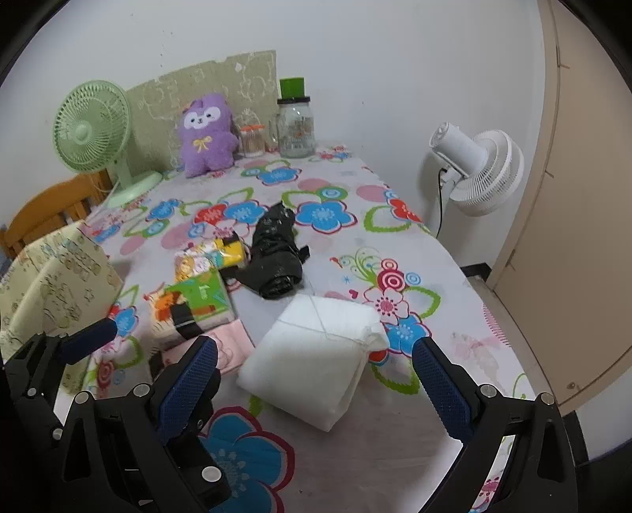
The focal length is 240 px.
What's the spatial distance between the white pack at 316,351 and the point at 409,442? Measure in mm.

around 86 mm

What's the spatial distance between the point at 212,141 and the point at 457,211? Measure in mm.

around 894 mm

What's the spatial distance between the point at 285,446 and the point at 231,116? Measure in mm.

around 610 mm

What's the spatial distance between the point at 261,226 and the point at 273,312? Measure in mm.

around 88 mm

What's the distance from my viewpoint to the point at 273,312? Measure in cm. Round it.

around 20 cm

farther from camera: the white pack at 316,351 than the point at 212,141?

no

